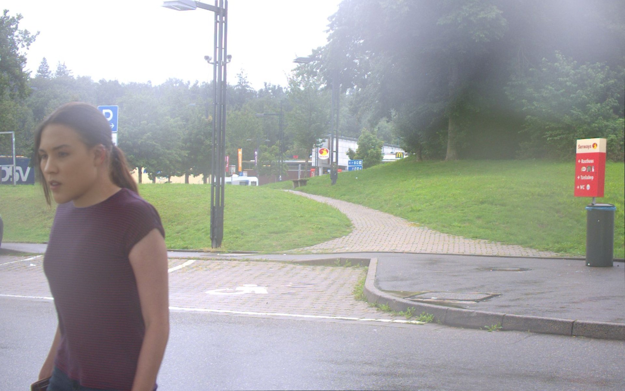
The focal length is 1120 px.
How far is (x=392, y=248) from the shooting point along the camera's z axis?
2163 cm

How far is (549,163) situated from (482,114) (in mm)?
6283

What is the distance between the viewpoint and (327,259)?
1943 centimetres

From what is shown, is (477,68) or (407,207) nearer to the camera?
(407,207)

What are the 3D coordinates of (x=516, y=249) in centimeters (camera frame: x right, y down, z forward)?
(385, 108, 2082)

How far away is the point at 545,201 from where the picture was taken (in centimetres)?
2910

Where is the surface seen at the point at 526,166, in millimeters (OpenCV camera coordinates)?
(7850, -901, 40589)

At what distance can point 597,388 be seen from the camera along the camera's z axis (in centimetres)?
827

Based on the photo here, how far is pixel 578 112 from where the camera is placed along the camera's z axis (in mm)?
40769

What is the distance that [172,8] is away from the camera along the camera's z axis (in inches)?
865

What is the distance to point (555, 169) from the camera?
3758 centimetres

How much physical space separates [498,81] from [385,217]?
1906 centimetres

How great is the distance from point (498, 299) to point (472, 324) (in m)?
1.42

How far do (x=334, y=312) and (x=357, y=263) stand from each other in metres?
5.77

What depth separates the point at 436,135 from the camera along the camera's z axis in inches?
1975

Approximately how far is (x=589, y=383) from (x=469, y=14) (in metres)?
33.9

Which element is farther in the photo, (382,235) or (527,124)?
(527,124)

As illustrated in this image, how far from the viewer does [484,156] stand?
162 feet

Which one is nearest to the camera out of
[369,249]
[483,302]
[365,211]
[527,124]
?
[483,302]

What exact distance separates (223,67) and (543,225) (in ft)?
29.0

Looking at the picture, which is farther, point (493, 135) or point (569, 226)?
point (493, 135)

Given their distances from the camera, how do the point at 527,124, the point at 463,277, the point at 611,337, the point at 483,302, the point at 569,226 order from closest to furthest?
the point at 611,337
the point at 483,302
the point at 463,277
the point at 569,226
the point at 527,124

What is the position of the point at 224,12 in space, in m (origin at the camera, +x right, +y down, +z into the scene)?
(-1.79, -3.69, 23.14)
